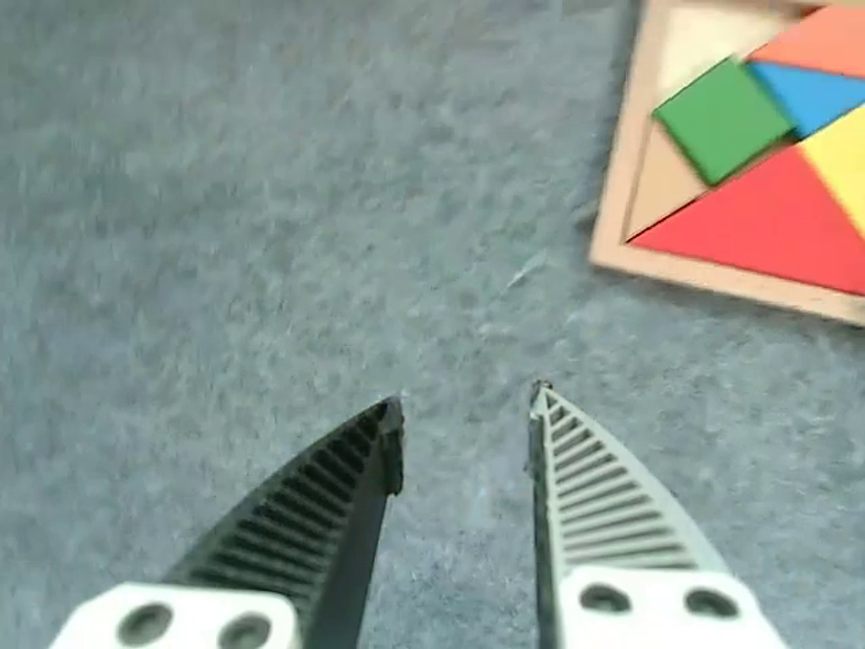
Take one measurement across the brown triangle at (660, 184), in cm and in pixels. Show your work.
Actual span ~ 2.3 cm
Edge pixels: (638, 179), (700, 194)
Span in the image = sqrt((700 - 638)**2 + (194 - 179)**2) = 64 px
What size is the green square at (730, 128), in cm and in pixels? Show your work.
Actual span ~ 3.5 cm
Edge pixels: (695, 81), (752, 157)
Span in the image = sqrt((752 - 695)**2 + (157 - 81)**2) = 95 px
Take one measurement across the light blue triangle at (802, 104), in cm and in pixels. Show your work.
Actual span ~ 2.3 cm
Edge pixels: (798, 133), (808, 71)
Span in the image = sqrt((808 - 798)**2 + (133 - 71)**2) = 63 px
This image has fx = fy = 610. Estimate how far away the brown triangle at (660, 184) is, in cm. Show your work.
Depth = focal length * actual span / span in the image = 610 * 2.3 / 64 = 21.9 cm
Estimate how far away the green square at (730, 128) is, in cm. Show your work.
Depth = focal length * actual span / span in the image = 610 * 3.5 / 95 = 22.5 cm
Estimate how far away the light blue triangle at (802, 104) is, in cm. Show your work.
Depth = focal length * actual span / span in the image = 610 * 2.3 / 63 = 22.3 cm
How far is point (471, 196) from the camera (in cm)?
24.5
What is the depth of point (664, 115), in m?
0.229
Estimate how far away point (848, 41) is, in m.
0.219
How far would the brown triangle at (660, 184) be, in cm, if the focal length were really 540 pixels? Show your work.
Depth = focal length * actual span / span in the image = 540 * 2.3 / 64 = 19.4 cm
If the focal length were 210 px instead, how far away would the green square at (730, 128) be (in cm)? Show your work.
Depth = focal length * actual span / span in the image = 210 * 3.5 / 95 = 7.7 cm
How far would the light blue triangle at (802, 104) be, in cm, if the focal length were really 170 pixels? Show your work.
Depth = focal length * actual span / span in the image = 170 * 2.3 / 63 = 6.2 cm
